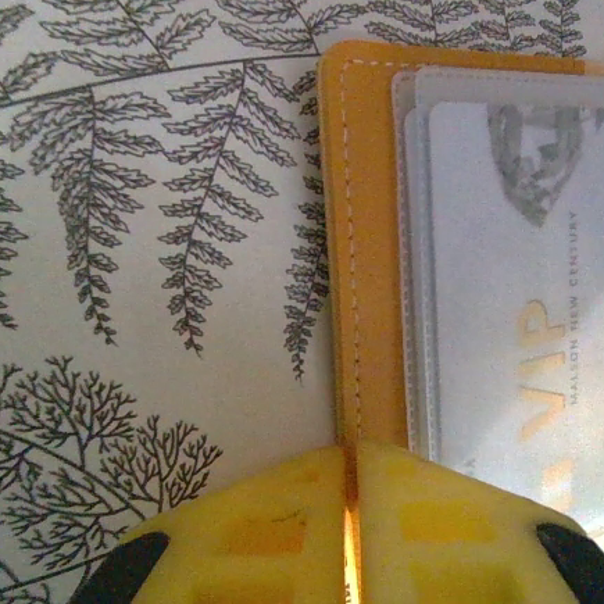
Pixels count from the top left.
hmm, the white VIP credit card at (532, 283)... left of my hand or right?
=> Right
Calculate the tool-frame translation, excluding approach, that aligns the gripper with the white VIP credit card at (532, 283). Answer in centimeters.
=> Right 3.4 centimeters and up 2.6 centimeters
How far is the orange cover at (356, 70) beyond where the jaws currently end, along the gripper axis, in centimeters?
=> Around 2.2 centimeters
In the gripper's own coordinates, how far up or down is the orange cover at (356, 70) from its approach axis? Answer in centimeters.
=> Up 6.3 centimeters
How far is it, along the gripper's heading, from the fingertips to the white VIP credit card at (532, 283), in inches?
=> Around 0.8 inches
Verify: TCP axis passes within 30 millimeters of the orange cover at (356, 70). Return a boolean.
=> False
